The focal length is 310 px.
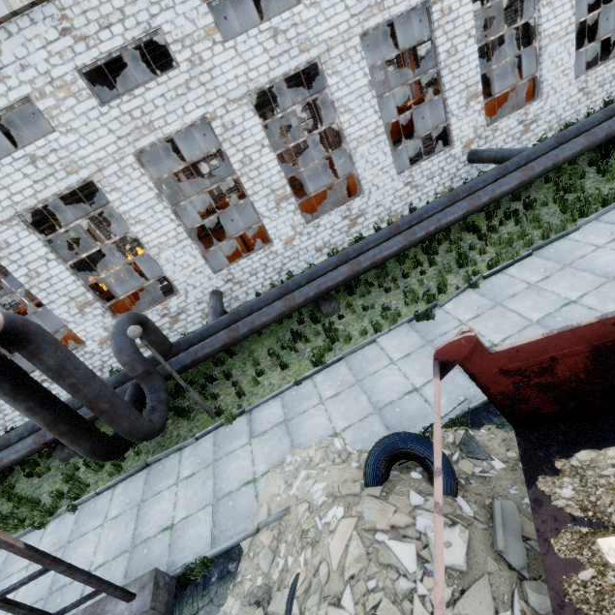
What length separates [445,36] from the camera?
1168 centimetres

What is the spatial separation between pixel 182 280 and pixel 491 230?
11.7 m

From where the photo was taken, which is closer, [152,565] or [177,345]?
[152,565]

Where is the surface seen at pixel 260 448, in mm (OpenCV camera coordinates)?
(-1106, 3296, 7221)

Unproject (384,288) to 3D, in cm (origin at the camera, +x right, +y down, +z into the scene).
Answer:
(257, -65, 1040)

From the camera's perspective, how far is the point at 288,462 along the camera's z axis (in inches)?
260

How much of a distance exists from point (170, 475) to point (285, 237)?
9453 millimetres

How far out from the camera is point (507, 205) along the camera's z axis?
11.3m

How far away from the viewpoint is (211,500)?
672 centimetres

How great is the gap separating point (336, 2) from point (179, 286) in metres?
11.6

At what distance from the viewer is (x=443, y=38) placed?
11684 millimetres

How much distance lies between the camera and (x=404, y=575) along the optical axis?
3.67m

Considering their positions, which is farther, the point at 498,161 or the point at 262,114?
the point at 262,114

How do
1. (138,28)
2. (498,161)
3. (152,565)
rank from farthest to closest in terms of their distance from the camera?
(498,161)
(138,28)
(152,565)

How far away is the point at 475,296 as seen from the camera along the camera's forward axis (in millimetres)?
8273

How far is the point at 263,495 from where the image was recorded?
246 inches

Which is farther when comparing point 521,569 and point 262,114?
point 262,114

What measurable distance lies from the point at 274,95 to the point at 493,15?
69.8 feet

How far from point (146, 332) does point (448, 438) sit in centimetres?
906

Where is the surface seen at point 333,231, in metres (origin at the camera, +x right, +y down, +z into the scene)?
(1.16, -3.36, 13.82)

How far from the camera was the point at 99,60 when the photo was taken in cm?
959

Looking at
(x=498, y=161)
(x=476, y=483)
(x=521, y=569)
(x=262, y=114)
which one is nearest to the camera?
(x=521, y=569)

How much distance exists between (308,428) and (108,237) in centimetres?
2882
